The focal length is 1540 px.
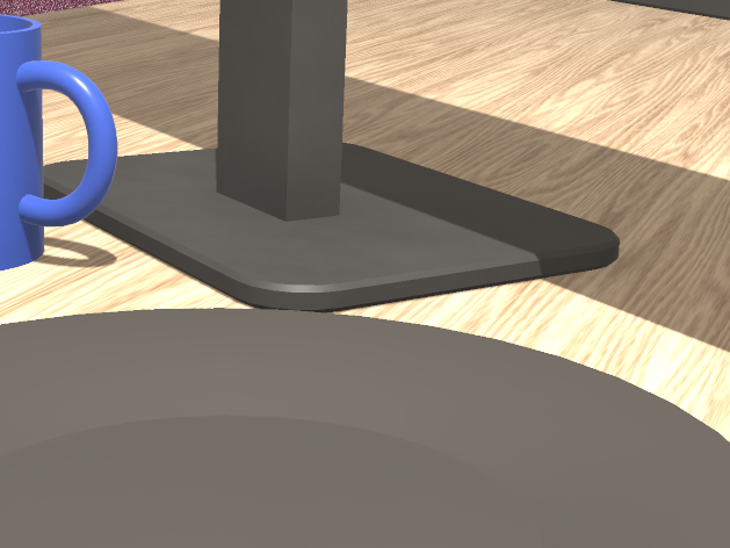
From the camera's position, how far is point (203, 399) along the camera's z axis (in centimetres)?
42.3

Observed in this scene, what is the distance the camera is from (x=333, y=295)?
52.2 cm

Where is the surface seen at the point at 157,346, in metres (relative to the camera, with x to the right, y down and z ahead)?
(-0.059, 0.021, 0.442)

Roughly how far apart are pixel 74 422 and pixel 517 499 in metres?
0.12

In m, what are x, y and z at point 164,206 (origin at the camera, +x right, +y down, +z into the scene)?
(-0.080, -0.027, 0.619)

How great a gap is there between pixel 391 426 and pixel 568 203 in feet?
1.01

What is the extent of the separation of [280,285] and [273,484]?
0.500 ft

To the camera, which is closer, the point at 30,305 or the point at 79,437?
the point at 79,437

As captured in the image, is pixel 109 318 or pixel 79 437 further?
pixel 109 318

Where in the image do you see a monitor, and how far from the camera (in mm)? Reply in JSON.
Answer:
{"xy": [389, 203], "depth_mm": 640}

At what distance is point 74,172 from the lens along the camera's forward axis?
671 mm

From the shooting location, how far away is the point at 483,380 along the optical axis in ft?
1.40

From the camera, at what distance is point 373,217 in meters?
0.62

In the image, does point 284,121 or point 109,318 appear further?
point 284,121

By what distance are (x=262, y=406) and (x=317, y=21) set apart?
212 millimetres

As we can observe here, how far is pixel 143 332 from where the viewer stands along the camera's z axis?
0.45 m

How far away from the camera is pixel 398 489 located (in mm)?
376

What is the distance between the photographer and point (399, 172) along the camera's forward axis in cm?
70.0
